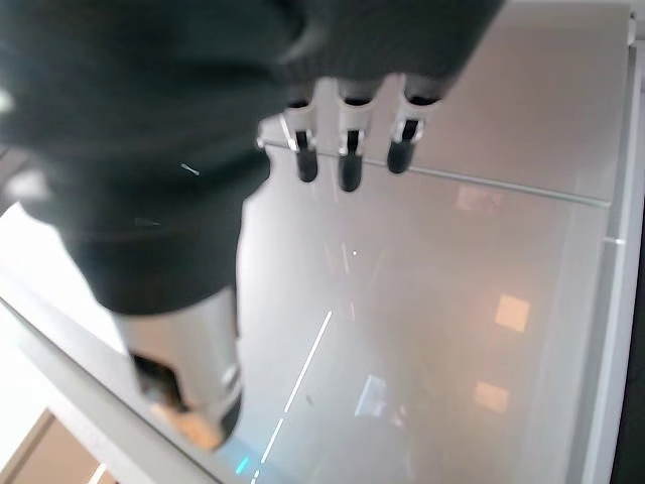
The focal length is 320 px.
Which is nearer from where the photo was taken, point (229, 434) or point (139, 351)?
point (139, 351)

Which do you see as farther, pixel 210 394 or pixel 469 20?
pixel 210 394

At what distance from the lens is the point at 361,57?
0.068m

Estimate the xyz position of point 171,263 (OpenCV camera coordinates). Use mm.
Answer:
(-29, 1, 67)

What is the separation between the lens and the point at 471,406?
0.988 feet

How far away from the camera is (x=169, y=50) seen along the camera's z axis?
0.047 metres

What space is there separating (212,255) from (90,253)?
2.3 centimetres

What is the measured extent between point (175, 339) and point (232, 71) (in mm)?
59

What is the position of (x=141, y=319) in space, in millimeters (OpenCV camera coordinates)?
(-37, 14, 72)

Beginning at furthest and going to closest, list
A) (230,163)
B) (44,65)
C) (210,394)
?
(210,394)
(230,163)
(44,65)

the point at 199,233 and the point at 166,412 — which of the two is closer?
the point at 199,233

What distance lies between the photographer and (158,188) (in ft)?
0.196

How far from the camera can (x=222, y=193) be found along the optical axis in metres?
0.065

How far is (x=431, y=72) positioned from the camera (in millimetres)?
77

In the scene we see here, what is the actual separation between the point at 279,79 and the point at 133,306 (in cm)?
5.6

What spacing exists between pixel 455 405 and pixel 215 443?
11.04 inches

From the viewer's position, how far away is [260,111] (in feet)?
0.201

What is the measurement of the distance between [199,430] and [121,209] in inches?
2.70

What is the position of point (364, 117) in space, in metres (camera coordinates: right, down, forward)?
(0.027, -0.067, 0.152)

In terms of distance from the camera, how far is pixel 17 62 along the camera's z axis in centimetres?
4.4

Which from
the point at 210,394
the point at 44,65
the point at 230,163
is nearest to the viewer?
the point at 44,65

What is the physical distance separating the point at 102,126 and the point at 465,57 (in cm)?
8.0

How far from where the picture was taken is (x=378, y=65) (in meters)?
0.071
